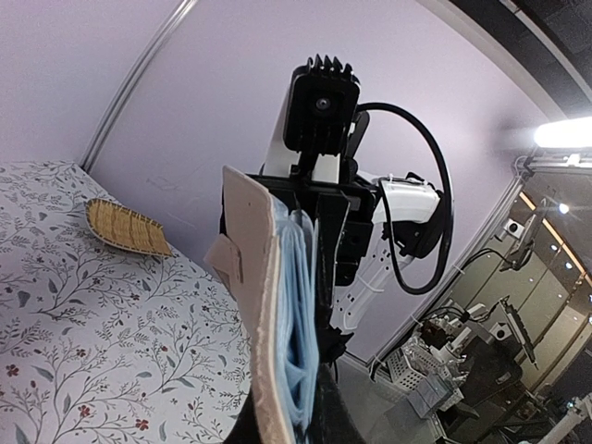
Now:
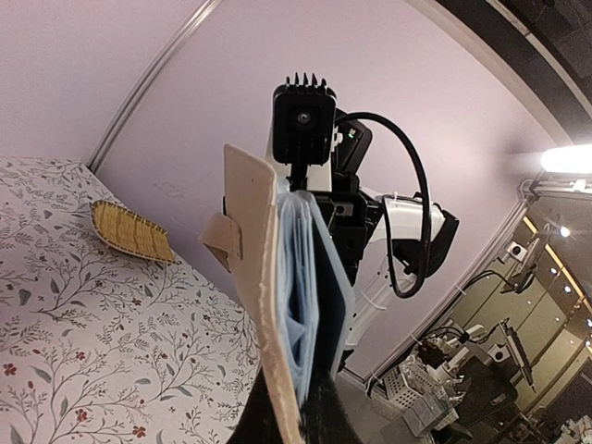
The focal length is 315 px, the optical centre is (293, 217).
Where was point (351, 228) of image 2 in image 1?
moved
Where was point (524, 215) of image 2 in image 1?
[520, 192]
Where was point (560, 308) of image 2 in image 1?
[562, 285]
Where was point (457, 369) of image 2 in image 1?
[461, 349]
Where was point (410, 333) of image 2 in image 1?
[410, 314]
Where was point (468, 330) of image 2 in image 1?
[469, 310]
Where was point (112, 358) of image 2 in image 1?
[112, 353]
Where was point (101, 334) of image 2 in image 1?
[100, 330]
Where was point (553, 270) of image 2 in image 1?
[553, 247]
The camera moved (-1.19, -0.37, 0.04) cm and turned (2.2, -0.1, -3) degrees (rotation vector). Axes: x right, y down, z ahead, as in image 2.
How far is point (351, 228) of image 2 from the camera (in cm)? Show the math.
Same point in image 1: it moved, so can't triangulate
Depth ~ 22.8 cm
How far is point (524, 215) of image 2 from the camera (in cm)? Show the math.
Same point in image 1: (520, 192)
Lens distortion: too large to triangulate
Depth ~ 72.4 cm
